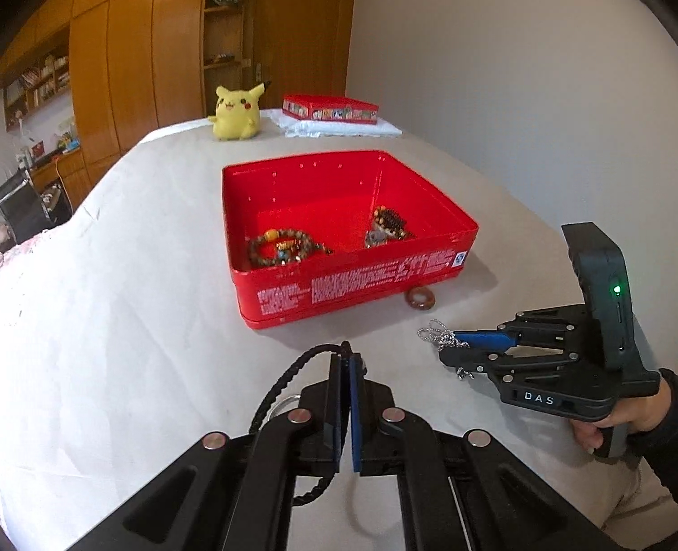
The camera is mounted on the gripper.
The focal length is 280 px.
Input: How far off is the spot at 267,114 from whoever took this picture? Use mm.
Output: Close to 888 millimeters.
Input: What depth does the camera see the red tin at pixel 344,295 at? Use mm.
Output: The red tin at pixel 344,295 sits about 241 millimeters away.
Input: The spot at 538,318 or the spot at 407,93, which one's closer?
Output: Looks like the spot at 538,318.
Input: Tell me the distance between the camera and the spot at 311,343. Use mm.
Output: About 225 millimeters from the camera.
